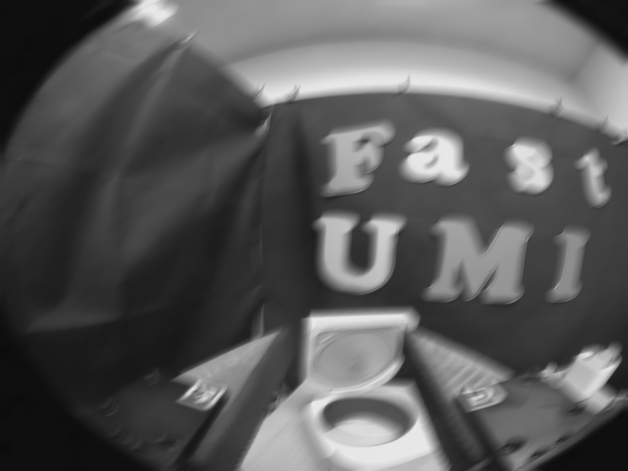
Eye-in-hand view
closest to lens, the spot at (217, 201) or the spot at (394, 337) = spot at (394, 337)
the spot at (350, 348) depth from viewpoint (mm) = 422
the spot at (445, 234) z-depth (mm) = 711
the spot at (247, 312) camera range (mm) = 920
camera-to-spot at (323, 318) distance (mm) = 408
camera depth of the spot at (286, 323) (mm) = 950
